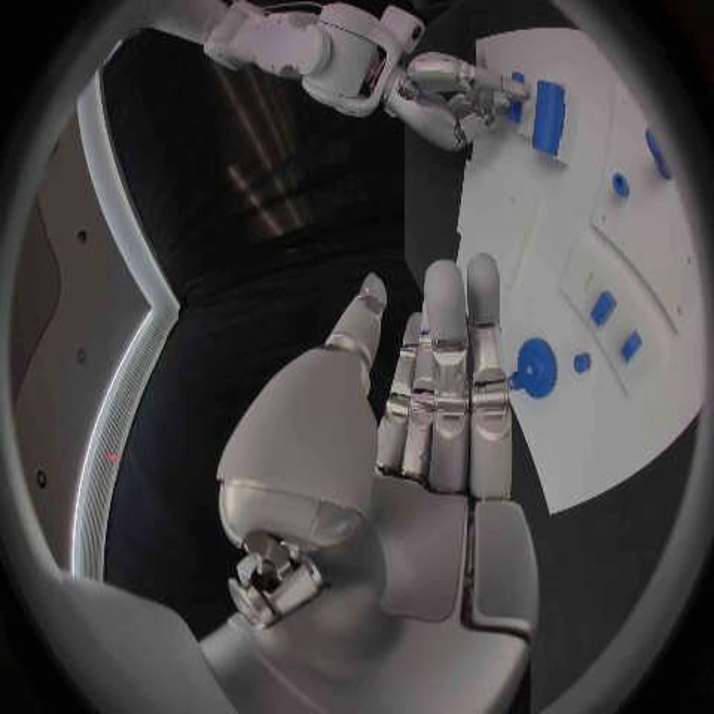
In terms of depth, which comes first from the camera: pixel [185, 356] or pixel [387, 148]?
pixel [387, 148]
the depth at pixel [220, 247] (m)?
1.147
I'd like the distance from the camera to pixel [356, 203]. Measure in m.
1.041
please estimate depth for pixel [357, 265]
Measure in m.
1.188
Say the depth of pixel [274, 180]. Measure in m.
0.893
